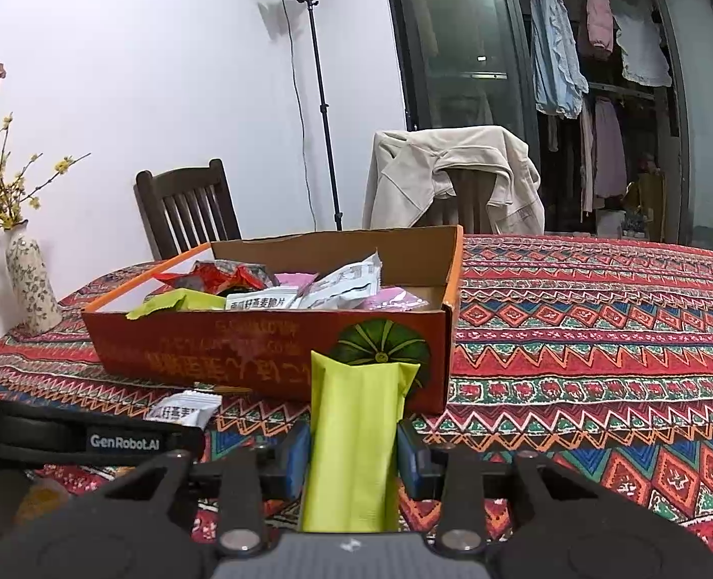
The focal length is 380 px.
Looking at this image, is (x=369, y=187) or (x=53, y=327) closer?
(x=53, y=327)

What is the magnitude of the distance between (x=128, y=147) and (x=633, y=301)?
1107 millimetres

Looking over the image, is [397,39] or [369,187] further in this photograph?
[397,39]

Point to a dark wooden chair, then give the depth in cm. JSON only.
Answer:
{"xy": [184, 204], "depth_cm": 102.9}

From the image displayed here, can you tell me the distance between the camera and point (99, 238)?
0.750m

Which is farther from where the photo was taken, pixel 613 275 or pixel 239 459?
pixel 613 275

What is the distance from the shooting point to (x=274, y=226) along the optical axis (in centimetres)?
157.9

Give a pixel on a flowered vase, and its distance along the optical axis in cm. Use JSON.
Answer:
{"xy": [33, 290], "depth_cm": 45.2}

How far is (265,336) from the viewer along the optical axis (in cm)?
22.8

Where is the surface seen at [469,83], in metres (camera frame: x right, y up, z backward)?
(0.611, 1.151, -1.778)

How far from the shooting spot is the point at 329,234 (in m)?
0.437

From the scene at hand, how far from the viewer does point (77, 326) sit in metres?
0.457

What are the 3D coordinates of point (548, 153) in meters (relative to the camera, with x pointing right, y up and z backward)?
(1.582, 1.186, -2.716)

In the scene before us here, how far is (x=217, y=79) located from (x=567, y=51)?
2.189m

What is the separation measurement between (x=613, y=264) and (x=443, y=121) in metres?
1.659

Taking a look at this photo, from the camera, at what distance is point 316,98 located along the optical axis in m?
1.690

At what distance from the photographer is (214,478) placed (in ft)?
0.257

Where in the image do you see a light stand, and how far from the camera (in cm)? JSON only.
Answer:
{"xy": [326, 119], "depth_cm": 173.6}

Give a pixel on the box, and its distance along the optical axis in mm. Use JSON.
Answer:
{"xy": [270, 345], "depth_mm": 230}

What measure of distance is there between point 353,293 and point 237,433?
0.389ft

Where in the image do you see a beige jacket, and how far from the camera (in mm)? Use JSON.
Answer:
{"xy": [407, 176], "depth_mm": 1147}

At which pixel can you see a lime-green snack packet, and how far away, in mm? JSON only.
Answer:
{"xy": [359, 411], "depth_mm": 136}

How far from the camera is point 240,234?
126.2cm
